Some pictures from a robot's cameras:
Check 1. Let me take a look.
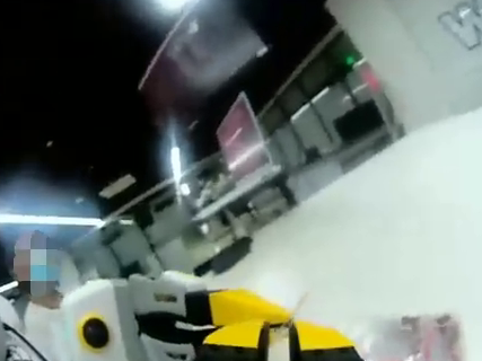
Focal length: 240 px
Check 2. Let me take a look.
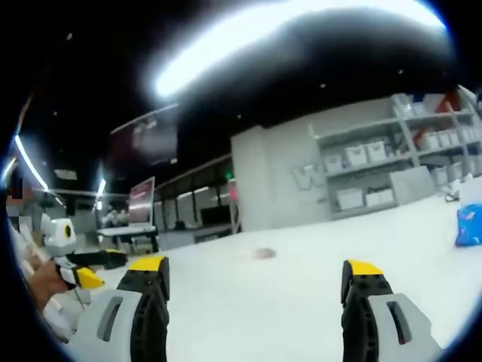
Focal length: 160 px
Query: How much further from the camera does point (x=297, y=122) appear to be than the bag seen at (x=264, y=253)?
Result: Around 2494 mm, I think.
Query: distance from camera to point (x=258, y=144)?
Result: That's 3063 mm.
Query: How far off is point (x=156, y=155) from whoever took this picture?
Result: About 685 mm from the camera.
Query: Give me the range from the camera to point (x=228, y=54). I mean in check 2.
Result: The camera is 1572 mm from point (x=228, y=54).
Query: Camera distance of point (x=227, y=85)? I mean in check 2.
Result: It's 2121 mm away.
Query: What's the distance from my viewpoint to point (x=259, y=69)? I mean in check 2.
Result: About 1876 mm.
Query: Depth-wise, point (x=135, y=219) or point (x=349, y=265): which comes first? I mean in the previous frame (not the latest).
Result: Point (x=349, y=265), I think.
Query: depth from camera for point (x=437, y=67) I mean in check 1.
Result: It's roughly 1667 mm from the lens.
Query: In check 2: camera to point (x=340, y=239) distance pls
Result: Close to 513 mm.
